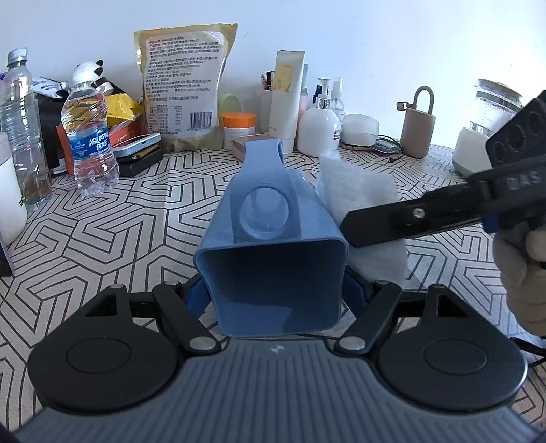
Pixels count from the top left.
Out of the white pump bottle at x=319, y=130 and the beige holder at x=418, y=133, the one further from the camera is the beige holder.
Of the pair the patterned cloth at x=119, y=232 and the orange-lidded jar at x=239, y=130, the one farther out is the orange-lidded jar.
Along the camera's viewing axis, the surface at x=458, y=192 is 10 cm out.
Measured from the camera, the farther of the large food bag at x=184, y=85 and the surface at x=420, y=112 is the surface at x=420, y=112.
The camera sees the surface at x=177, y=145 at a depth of 39 cm.
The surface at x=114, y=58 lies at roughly 38 cm from the camera.
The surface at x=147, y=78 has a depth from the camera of 34 cm.
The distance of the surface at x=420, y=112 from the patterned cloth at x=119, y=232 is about 58 cm.
